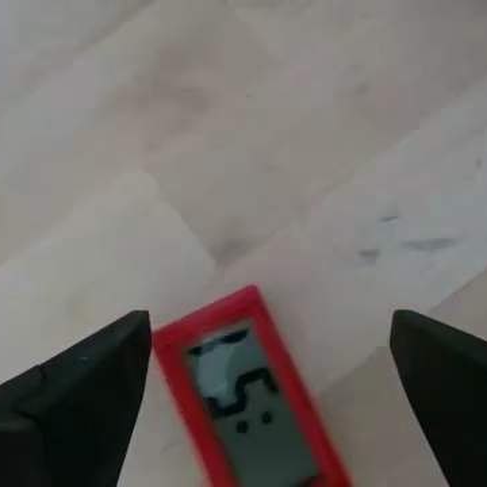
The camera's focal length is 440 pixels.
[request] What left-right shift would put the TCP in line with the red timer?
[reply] 7 mm to the left
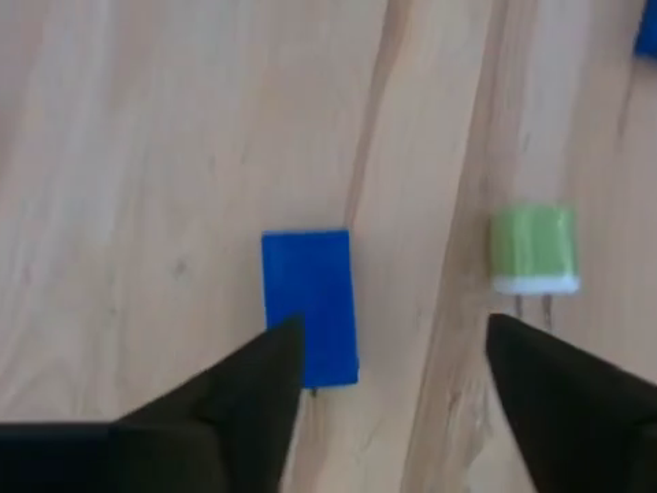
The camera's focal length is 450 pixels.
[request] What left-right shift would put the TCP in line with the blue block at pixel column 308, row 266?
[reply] 27 mm to the left
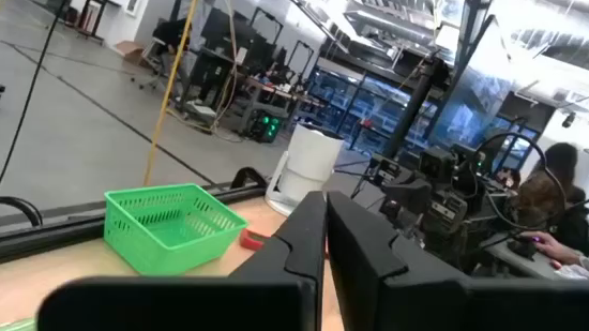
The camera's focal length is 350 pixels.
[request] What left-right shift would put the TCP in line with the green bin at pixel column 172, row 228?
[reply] 173 mm to the left
